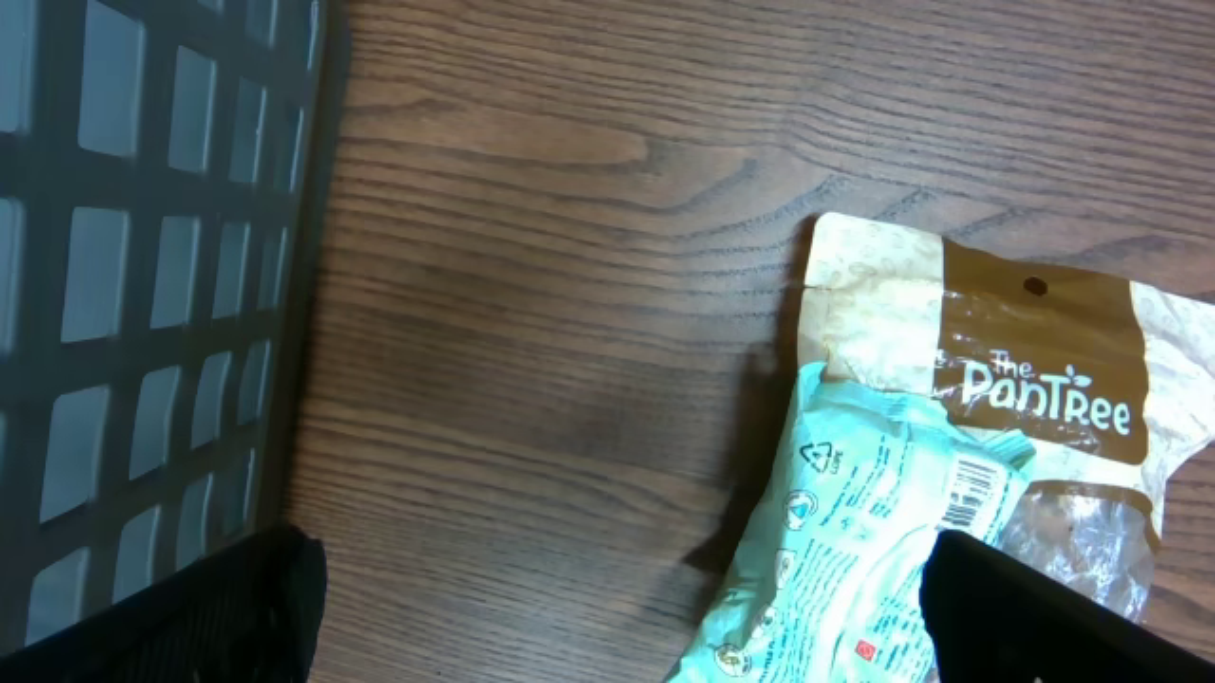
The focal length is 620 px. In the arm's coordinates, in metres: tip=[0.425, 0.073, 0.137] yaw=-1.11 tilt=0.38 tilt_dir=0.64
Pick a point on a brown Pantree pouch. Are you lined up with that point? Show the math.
Brown Pantree pouch: pixel (1056, 351)
Going straight down, the gripper lands at: (632, 399)
Error right in the picture ≈ 0.136 m
Error up in the picture ≈ 0.024 m
Picture right, in the arm's axes = (cos(yaw), sin(yaw)) = (cos(-1.11), sin(-1.11)) = (0.445, -0.896)
Picture up, in the arm's axes = (-sin(yaw), cos(yaw)) = (0.896, 0.445)
Move = error right * picture right + error up * picture up = 0.136 * (0.445, -0.896) + 0.024 * (0.896, 0.445) = (0.082, -0.111) m
New position = tip + move = (0.425, 0.073) + (0.082, -0.111) = (0.507, -0.038) m
Length of the move = sqrt(0.082^2 + (-0.111)^2) = 0.138 m
Lined up (within 0.02 m)? 0.138 >= 0.02, so no
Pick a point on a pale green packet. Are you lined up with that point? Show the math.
Pale green packet: pixel (883, 480)
Going straight down, the gripper lands at: (632, 399)
Error right in the picture ≈ 0.076 m
Error up in the picture ≈ -0.013 m
Picture right, in the arm's axes = (cos(yaw), sin(yaw)) = (cos(-1.11), sin(-1.11)) = (0.445, -0.896)
Picture up, in the arm's axes = (-sin(yaw), cos(yaw)) = (0.896, 0.445)
Move = error right * picture right + error up * picture up = 0.076 * (0.445, -0.896) + (-0.013) * (0.896, 0.445) = (0.022, -0.074) m
New position = tip + move = (0.425, 0.073) + (0.022, -0.074) = (0.447, -0.001) m
Length of the move = sqrt(0.022^2 + (-0.074)^2) = 0.077 m
Lined up (within 0.02 m)? 0.077 >= 0.02, so no
